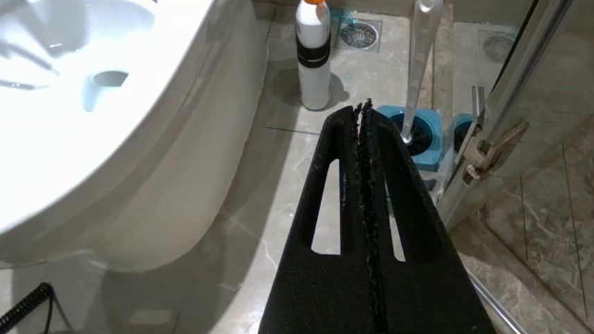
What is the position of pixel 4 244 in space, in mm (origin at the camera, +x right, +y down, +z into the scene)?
(-237, 62, 372)

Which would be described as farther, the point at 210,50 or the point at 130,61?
the point at 130,61

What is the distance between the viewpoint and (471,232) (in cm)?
72.5

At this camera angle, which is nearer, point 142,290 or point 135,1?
point 135,1

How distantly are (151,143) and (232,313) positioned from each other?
0.373 metres

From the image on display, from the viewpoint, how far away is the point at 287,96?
93.5 centimetres

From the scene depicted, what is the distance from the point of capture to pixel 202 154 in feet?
2.340

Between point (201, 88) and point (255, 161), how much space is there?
0.340 meters

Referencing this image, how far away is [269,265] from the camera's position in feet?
2.468

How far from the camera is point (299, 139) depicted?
0.877 metres

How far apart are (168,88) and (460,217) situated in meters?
0.443

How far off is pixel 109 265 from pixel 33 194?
16.54 inches

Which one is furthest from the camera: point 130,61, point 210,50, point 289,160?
point 289,160

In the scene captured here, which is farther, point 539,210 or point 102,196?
point 539,210

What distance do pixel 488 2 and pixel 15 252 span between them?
894 millimetres

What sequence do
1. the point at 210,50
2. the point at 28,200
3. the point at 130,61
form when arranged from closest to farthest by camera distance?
the point at 28,200
the point at 210,50
the point at 130,61

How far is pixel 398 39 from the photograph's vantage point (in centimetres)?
99.5

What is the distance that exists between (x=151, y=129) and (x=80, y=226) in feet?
0.379

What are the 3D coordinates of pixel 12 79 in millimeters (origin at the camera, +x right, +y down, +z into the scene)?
(-385, -118, 610)

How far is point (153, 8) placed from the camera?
587 millimetres

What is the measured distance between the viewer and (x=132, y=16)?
0.613 meters

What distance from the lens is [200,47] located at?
1.583ft

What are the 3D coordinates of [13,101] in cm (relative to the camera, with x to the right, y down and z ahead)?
(-38.0, -8.8, 60.6)
